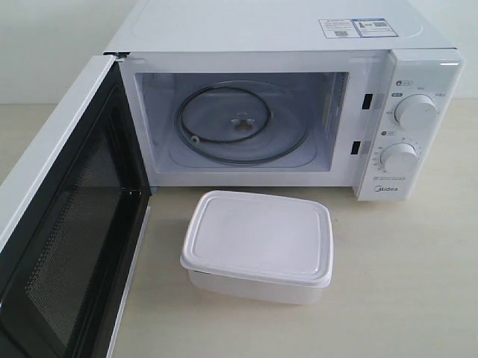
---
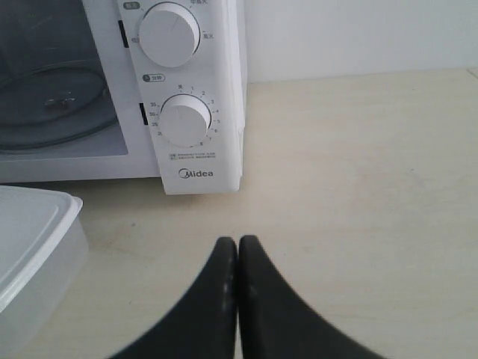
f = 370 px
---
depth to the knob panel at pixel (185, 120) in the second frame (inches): 12.6
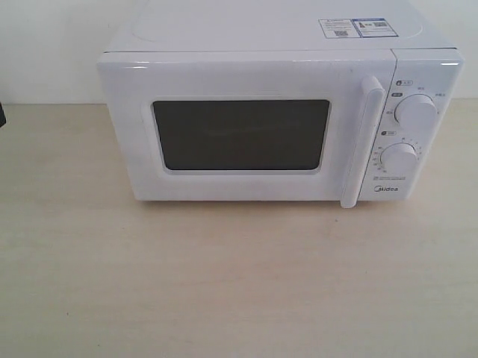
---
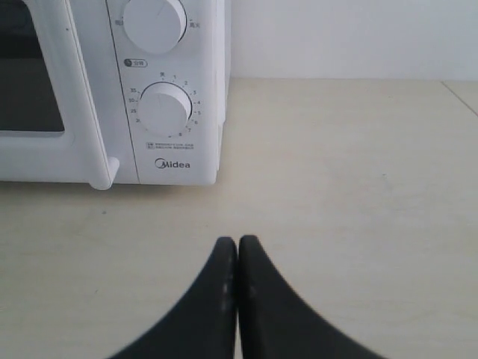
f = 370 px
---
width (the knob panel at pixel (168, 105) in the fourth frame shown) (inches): 1.7
